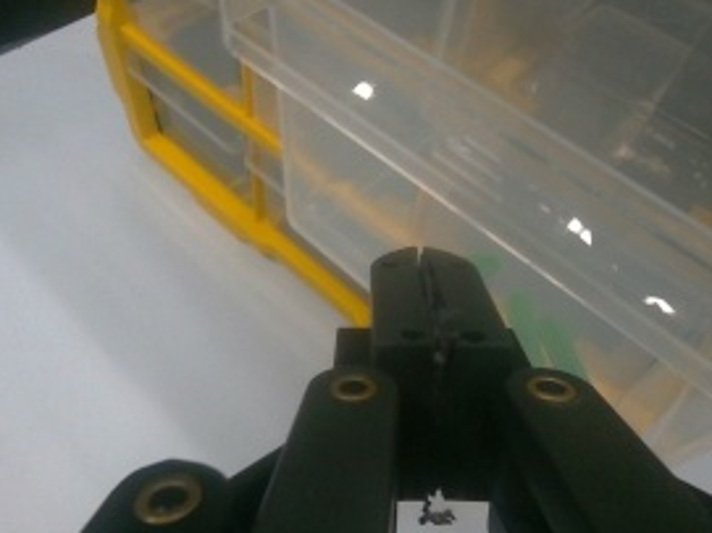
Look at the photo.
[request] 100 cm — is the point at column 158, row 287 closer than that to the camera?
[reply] yes
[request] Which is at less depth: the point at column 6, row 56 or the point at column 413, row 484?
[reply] the point at column 413, row 484
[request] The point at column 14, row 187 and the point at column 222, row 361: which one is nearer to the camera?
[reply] the point at column 222, row 361
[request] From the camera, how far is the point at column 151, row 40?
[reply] 36.3 cm
